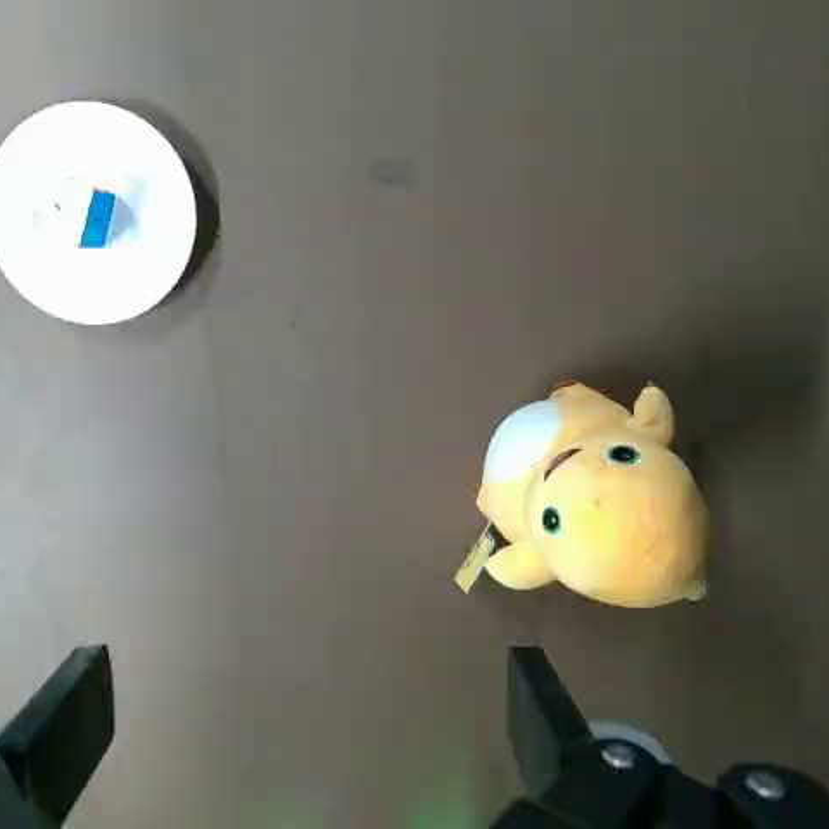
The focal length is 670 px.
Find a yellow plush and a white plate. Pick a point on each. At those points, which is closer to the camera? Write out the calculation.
Yellow plush: at (589, 505), depth ≈ 39.9 cm
White plate: at (71, 147), depth ≈ 56.7 cm
Depths: 39.9 < 56.7
Closer to the camera: yellow plush
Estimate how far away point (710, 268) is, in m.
0.58
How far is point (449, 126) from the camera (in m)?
0.57
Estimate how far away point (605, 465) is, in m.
0.41
